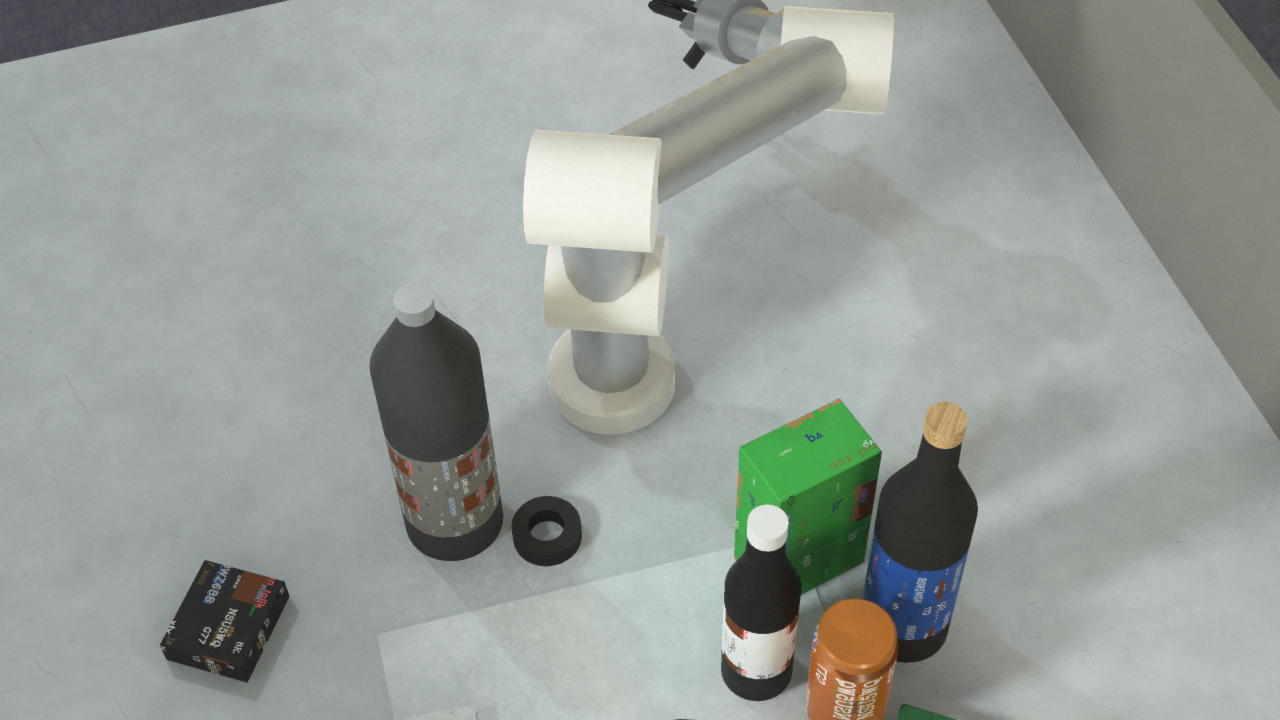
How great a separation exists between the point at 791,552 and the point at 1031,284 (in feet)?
1.474

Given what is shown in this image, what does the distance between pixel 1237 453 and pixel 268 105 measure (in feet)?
3.468

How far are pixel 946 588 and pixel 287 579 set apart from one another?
0.572 m

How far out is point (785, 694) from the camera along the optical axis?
1466 mm

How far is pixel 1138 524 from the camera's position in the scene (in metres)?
1.563

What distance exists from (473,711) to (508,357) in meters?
0.384

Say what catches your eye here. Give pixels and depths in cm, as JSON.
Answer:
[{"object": "bottle", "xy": [923, 537], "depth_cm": 133.3}]

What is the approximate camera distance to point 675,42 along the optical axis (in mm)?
1954

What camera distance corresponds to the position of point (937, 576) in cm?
137.3

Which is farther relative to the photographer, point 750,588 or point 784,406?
point 784,406

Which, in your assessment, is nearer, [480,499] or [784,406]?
[480,499]

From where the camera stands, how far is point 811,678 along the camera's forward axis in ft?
4.592

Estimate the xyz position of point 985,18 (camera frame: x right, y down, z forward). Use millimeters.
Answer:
(387, -382, 1970)

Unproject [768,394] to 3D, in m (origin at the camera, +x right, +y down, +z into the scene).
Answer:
(0.121, 0.032, 1.657)

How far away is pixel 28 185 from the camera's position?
1.838 meters

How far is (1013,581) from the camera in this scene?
1530mm

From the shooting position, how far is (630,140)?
4.494ft

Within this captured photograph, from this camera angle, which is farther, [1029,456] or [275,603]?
[1029,456]
